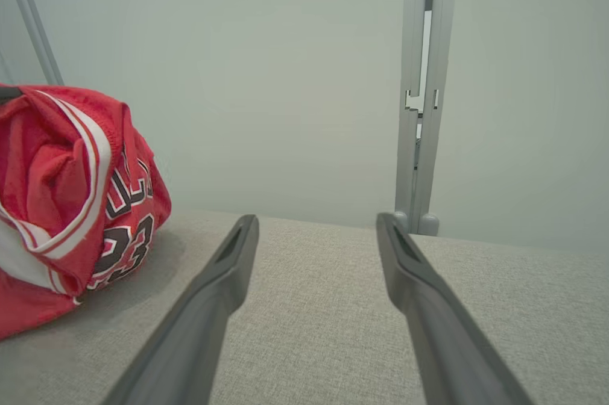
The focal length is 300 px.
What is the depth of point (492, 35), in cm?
45.5
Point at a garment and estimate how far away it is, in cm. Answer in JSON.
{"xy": [48, 234], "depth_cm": 21.7}
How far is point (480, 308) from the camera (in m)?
0.241
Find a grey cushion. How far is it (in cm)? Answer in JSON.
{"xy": [581, 316], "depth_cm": 22.6}
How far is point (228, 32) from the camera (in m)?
0.594
